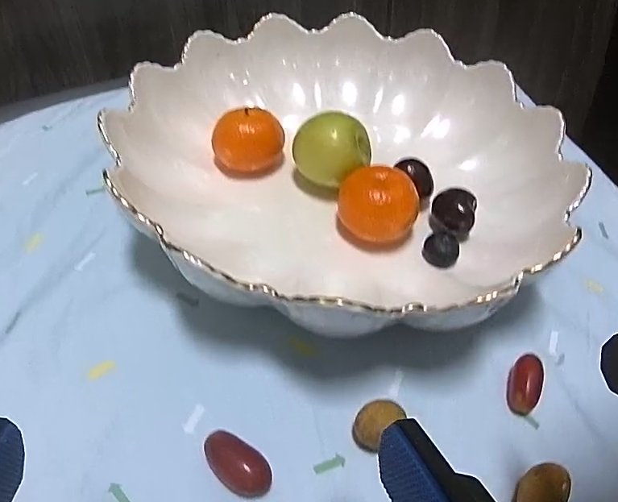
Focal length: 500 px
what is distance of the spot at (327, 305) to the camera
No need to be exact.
Looks like 7 inches.
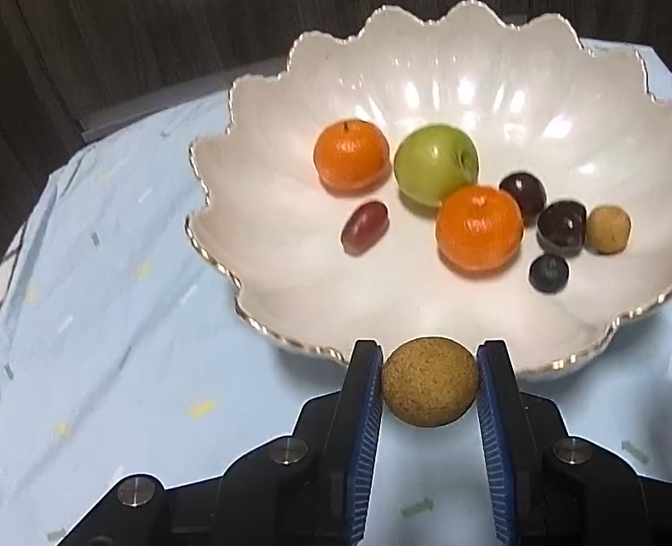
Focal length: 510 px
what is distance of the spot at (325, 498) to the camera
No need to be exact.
Looks like 3 inches.
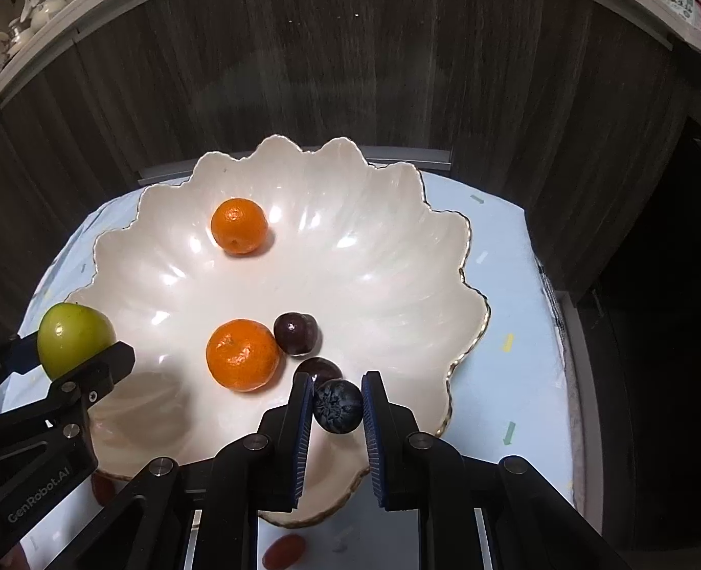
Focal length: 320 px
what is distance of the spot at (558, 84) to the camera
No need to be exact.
Looks like 12 inches.
